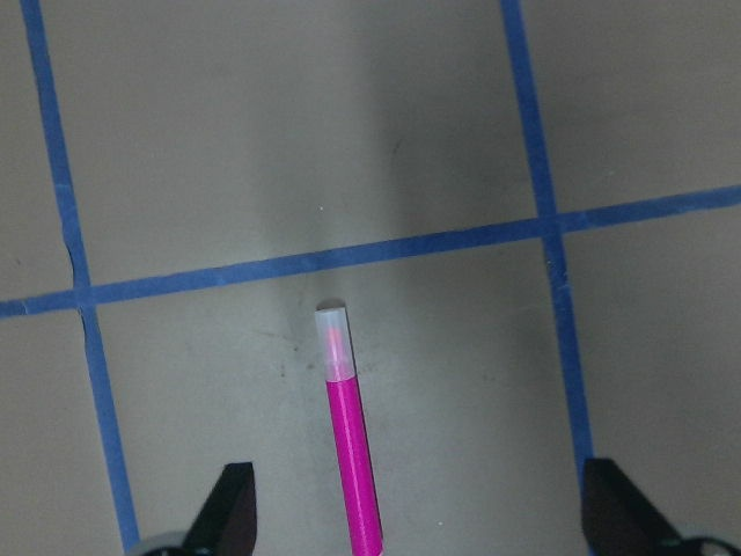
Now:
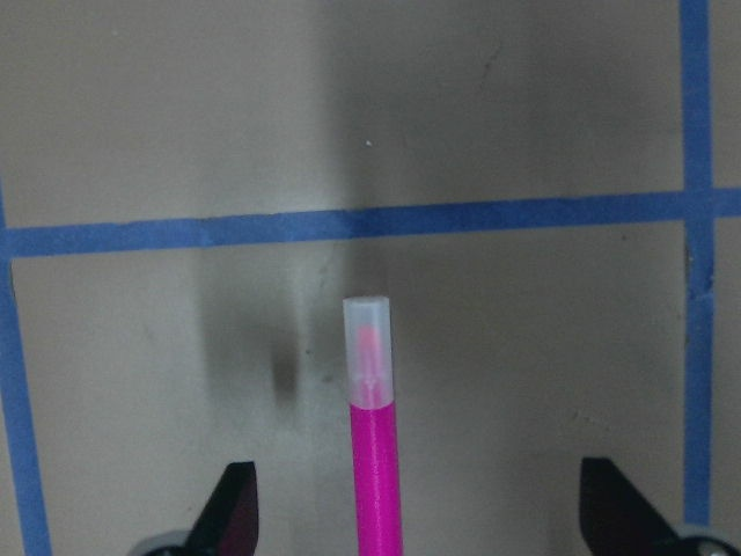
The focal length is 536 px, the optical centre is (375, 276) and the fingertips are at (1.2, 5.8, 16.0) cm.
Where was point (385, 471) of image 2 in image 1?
[353, 422]
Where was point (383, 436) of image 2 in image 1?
[350, 398]
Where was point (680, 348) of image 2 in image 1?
[551, 324]
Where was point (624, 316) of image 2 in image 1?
[508, 304]
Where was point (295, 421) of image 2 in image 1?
[291, 397]
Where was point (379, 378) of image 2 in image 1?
[342, 360]
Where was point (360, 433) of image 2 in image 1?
[334, 398]
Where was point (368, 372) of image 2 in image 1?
[335, 357]
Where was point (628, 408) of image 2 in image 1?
[521, 368]
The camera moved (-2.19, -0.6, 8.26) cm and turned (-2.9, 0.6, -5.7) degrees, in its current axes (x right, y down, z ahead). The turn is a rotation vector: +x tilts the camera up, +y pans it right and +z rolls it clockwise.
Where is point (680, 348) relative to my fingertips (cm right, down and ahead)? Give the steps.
Match in image 1: (551, 324)
Lens distortion: small
Without the rotation = (551, 324) rotated by (2.9, -0.6, 5.7) degrees = (540, 313)
Shift in x = 540 - 680 = -140 px
Pixels from centre = 540 - 375 = 165 px
Depth = (focal length * move right - pixels from centre * move ahead) / shift = (536 * (-2.19) - 165 * 8.26) / (-140) = (-1173.84 - 1362.9) / (-140) = -2536.74 / (-140) = 18.1 cm
Right of the camera = (x - centre x) * depth / focal length = (680 - 375) * 18.1 / 536 = 10.3 cm
Down from the camera = (y - centre y) * depth / focal length = (348 - 276) * 18.1 / 536 = 2.4 cm
Offset = (right, down, depth) - fingertips = (10.3, 2.4, 18.1) - (1.2, 5.8, 16.0) = (9.1, -3.4, 2.1) cm
Is that point where the fingertips would close? no
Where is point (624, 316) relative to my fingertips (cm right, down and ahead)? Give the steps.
Match in image 1: (508, 304)
Lens distortion: small
Without the rotation = (508, 304) rotated by (2.9, -0.6, 5.7) degrees = (500, 290)
Shift in x = 500 - 624 = -124 px
Pixels from centre = 500 - 375 = 125 px
Depth = (focal length * move right - pixels from centre * move ahead) / shift = (536 * (-2.19) - 125 * 8.26) / (-124) = (-1173.84 - 1032.5) / (-124) = -2206.34 / (-124) = 17.8 cm
Right of the camera = (x - centre x) * depth / focal length = (624 - 375) * 17.8 / 536 = 8.3 cm
Down from the camera = (y - centre y) * depth / focal length = (316 - 276) * 17.8 / 536 = 1.3 cm
Offset = (right, down, depth) - fingertips = (8.3, 1.3, 17.8) - (1.2, 5.8, 16.0) = (7.1, -4.5, 1.8) cm
Is that point where the fingertips would close? no
